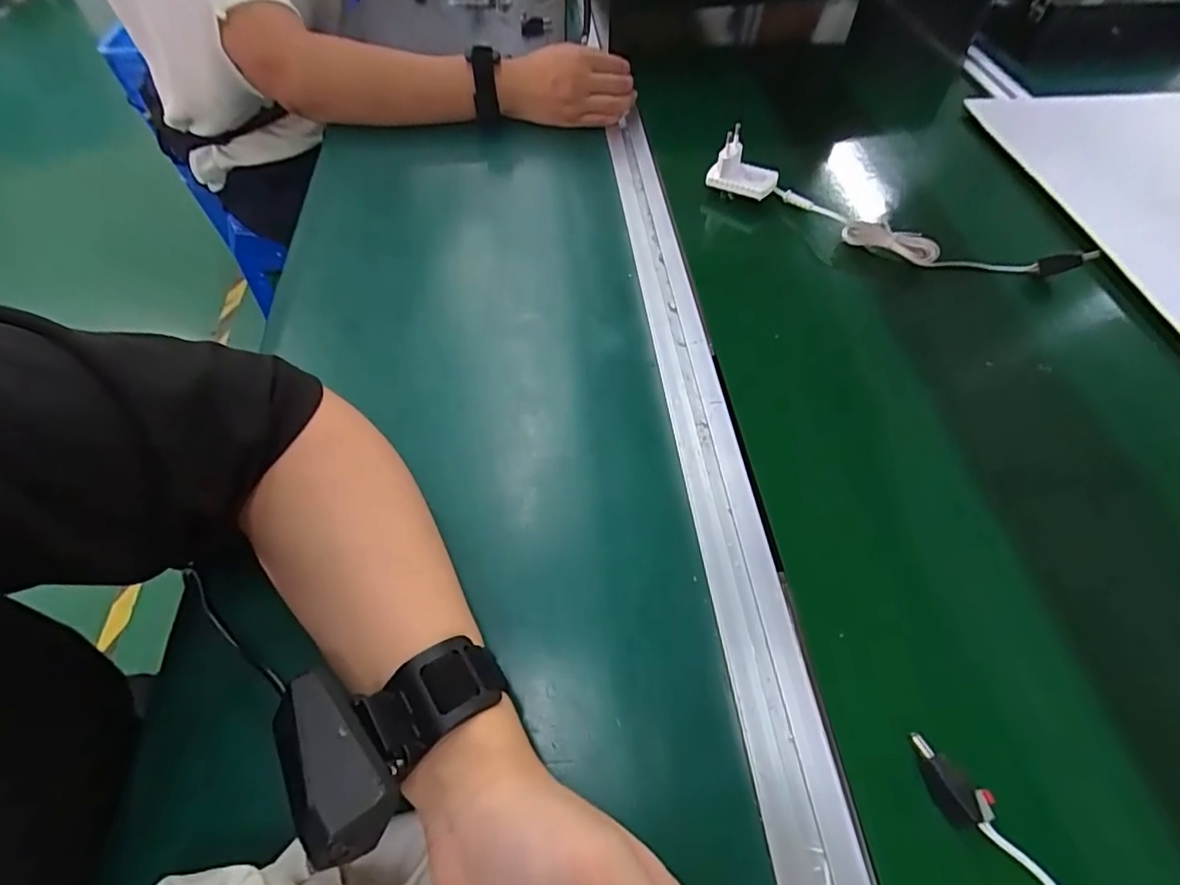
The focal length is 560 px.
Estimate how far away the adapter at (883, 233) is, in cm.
48.8
